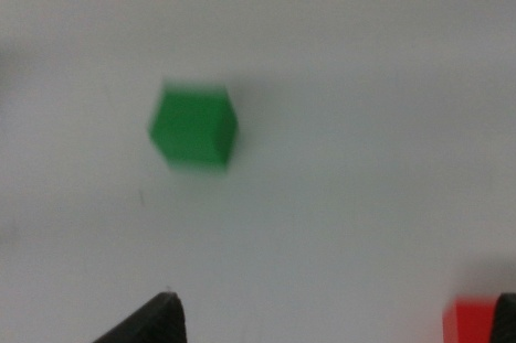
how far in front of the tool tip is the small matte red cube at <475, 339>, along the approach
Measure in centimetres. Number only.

14.5

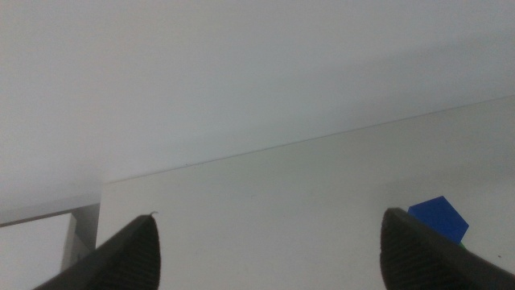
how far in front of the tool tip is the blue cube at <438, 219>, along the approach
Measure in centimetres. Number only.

28.2

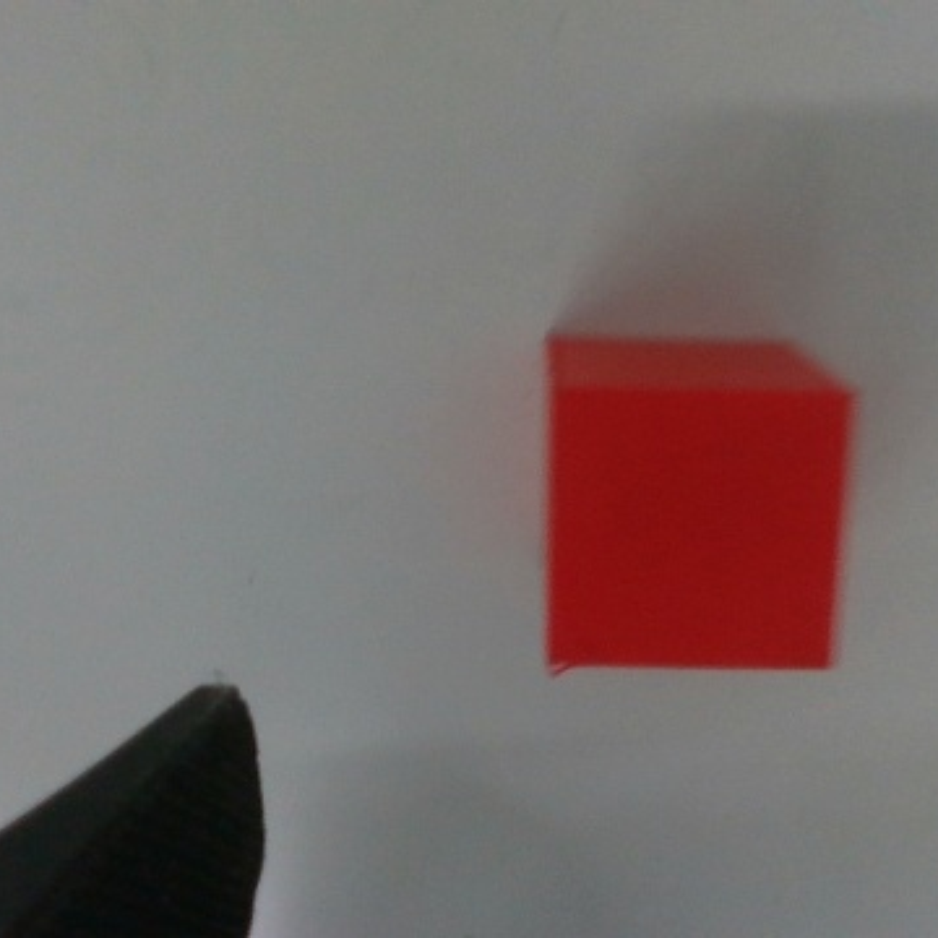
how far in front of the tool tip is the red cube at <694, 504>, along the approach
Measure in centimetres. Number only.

7.1

